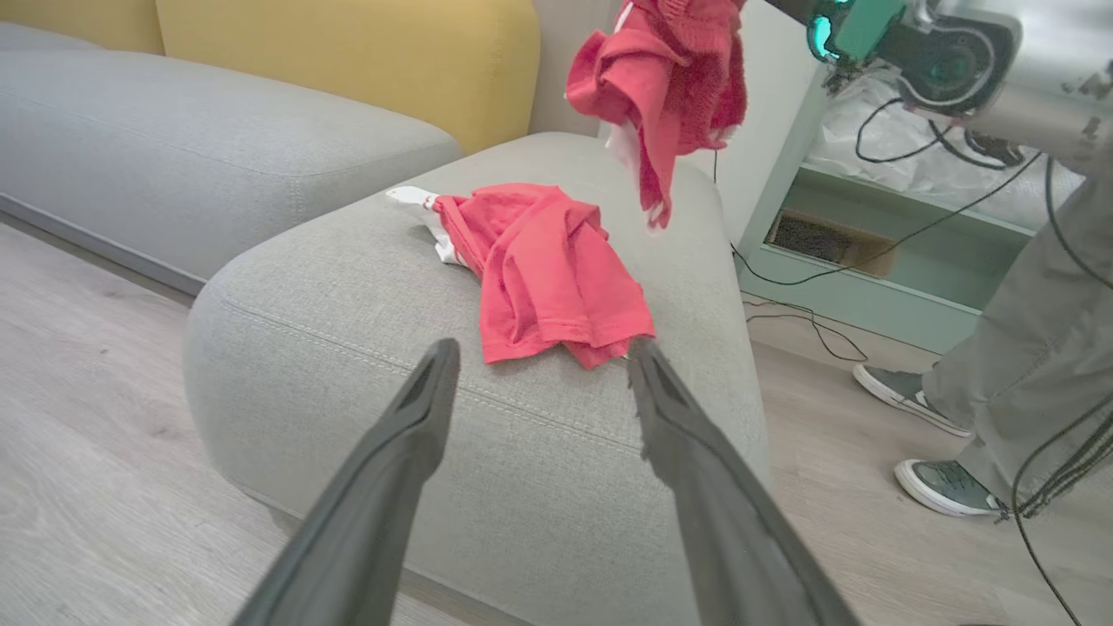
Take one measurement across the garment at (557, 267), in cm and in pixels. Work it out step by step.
Real span ~ 11.8 cm
Edges: (482, 293), (612, 249)
Span in the image = sqrt((612 - 482)**2 + (293 - 249)**2) = 137 px
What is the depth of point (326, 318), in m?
0.36
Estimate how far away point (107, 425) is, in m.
0.58
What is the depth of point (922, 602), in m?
0.59
